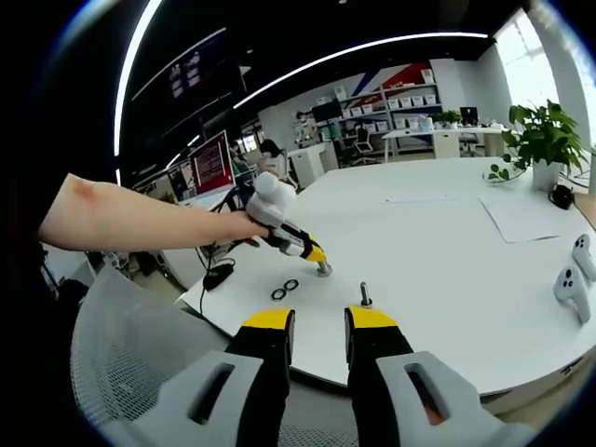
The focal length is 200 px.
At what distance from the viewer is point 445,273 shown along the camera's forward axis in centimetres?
30.1

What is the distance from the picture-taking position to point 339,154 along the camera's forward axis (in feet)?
13.908

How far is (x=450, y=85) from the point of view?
301.1cm

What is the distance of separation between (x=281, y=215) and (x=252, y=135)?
19.361 ft

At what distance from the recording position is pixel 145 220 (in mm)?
191

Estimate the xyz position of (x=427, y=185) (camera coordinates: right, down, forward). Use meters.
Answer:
(0.455, -0.142, 0.667)

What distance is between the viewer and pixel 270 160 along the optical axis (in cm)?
264.4

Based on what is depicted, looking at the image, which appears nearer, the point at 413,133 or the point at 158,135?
the point at 158,135

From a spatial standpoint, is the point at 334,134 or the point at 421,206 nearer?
the point at 421,206

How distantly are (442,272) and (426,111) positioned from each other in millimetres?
5141

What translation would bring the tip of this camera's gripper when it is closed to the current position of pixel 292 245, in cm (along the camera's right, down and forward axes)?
(-4.4, -1.5, 20.6)

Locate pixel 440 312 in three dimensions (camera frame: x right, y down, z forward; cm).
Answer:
(20.4, 14.4, 23.9)

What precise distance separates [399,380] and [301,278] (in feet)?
1.309

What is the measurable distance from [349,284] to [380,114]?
17.376ft

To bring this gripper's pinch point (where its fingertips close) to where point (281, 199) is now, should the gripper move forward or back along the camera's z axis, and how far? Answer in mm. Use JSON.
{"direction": "forward", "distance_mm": 176}

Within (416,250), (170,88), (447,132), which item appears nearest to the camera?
(416,250)

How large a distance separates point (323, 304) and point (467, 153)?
4.531 metres

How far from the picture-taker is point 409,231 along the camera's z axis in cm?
46.0

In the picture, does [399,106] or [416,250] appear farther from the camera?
[399,106]

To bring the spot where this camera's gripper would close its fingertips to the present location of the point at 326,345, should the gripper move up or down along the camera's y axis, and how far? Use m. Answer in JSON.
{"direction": "down", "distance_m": 0.138}

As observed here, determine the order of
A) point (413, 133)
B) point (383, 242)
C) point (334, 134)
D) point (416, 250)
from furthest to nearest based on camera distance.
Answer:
point (334, 134) → point (413, 133) → point (383, 242) → point (416, 250)

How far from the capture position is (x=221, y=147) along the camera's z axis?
71.1cm

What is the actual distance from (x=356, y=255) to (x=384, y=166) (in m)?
0.824

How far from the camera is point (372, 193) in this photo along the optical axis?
2.499 ft

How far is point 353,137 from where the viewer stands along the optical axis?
4.464 m

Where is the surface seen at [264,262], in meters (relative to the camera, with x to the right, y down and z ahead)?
(-0.134, 0.115, 0.542)

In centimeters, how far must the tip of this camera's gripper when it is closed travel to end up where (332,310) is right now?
22.5
